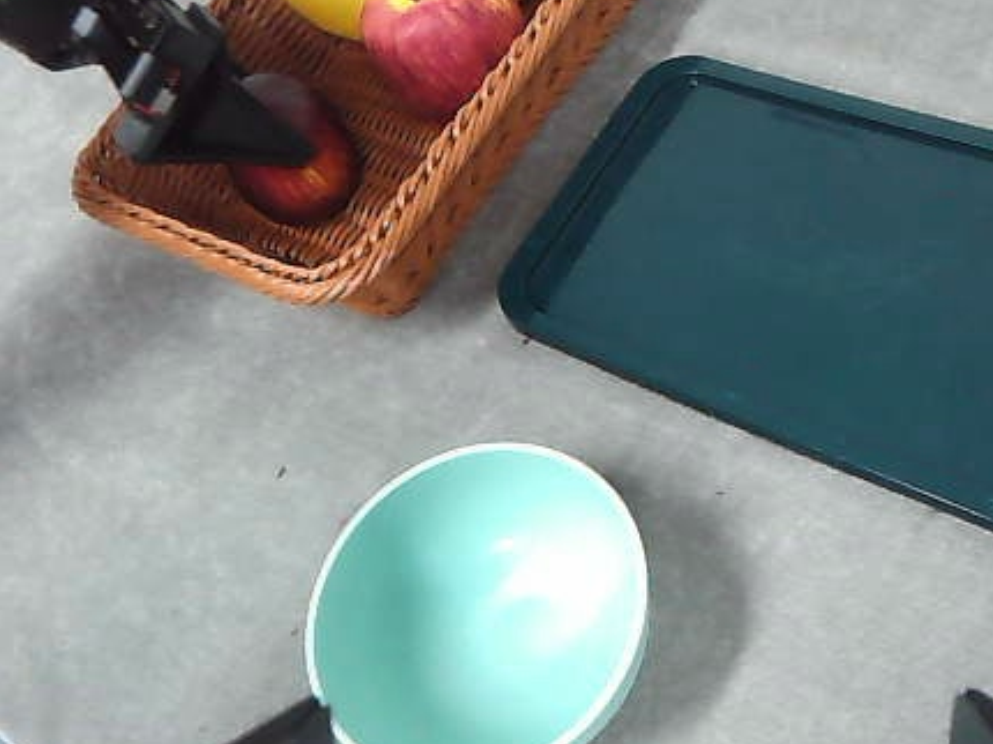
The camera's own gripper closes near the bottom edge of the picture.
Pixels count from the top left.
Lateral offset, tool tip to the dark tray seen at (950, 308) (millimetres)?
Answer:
For the dark tray seen at (950, 308): 120 millimetres to the right.
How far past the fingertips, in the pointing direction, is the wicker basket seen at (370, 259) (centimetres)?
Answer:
Looks like 31.8 centimetres.
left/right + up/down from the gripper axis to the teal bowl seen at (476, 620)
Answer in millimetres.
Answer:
The in-plane displacement from the gripper axis to the teal bowl seen at (476, 620) amounts to 64 millimetres to the left and 125 millimetres down.
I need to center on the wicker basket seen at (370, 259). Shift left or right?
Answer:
Left, as far as I can tell.
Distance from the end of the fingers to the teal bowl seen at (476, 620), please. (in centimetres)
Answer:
Roughly 28.8 centimetres.
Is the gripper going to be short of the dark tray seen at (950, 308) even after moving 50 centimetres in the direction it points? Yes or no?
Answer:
no
